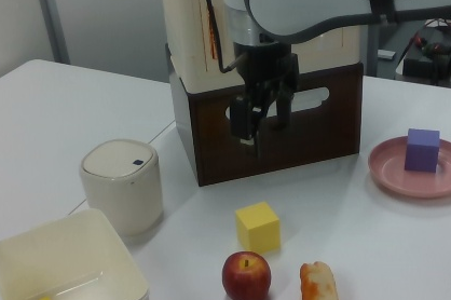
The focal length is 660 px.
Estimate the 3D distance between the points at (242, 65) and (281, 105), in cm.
13.4
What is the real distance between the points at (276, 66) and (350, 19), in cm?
20.1
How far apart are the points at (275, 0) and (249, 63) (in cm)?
18.9
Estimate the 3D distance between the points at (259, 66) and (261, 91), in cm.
4.2
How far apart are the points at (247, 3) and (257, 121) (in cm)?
22.3
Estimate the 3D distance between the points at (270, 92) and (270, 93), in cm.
0.1
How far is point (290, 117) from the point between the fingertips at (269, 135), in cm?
4.7
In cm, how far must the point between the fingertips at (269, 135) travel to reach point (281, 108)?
4.7
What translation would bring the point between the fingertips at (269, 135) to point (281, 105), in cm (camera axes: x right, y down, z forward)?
1.8, -4.4, 1.5
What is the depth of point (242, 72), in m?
0.852
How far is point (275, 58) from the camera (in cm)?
82.7
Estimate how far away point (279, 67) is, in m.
0.838
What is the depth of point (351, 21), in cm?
64.3
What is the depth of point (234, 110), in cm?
84.9
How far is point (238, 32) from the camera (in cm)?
80.7
